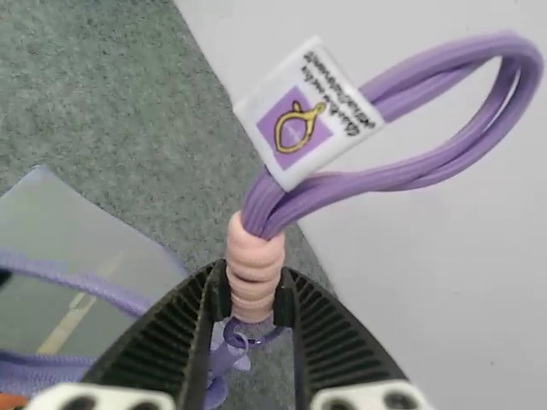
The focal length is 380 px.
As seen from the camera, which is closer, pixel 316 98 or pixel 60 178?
pixel 316 98

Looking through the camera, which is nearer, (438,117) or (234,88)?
(438,117)

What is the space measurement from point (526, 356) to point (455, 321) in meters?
0.065

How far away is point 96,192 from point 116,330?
115mm

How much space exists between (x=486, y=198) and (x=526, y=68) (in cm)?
28.6

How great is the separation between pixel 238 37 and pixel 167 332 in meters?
0.417

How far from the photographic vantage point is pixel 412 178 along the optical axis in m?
0.096

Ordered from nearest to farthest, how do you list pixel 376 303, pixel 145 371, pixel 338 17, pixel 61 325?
pixel 145 371
pixel 61 325
pixel 338 17
pixel 376 303

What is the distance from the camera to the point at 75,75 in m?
0.358

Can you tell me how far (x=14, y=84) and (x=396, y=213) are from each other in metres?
0.362

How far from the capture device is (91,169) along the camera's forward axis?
13.08 inches

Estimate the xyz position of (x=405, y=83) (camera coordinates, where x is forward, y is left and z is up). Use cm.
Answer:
(7.8, -2.5, 2.5)

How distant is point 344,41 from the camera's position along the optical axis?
1.218 ft

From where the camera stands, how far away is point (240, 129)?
18.41 inches

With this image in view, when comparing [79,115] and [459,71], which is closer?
[459,71]

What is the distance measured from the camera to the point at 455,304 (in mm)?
382

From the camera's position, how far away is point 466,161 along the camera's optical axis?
0.305 ft

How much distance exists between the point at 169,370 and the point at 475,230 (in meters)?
0.336

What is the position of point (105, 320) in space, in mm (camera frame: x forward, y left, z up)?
(294, 134, -87)

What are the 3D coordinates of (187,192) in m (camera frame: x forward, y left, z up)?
(0.385, 0.094, 0.013)

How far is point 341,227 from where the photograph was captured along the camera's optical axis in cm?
43.5

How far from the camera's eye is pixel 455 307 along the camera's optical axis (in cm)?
38.3

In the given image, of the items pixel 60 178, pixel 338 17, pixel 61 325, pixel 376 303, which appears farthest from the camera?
pixel 376 303
